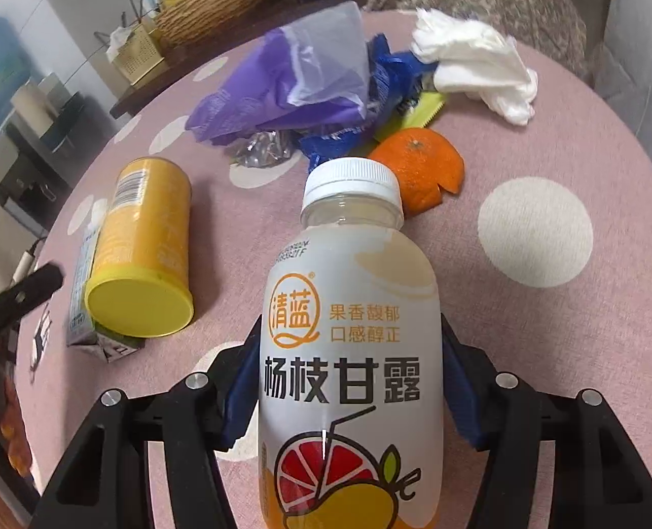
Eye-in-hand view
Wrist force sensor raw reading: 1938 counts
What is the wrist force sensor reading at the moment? The wrist force sensor reads 1938 counts.
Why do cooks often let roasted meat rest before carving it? Resting helps the meat hold on to more of its juices when it is cut.
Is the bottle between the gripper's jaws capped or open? The bottle is capped.
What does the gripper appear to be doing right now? It appears to be grasping a drink bottle at a cluttered round table.
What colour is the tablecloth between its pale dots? The tablecloth is a dusty pink colour.
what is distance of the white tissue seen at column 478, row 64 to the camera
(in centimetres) The white tissue seen at column 478, row 64 sits 14.1 cm from the camera.
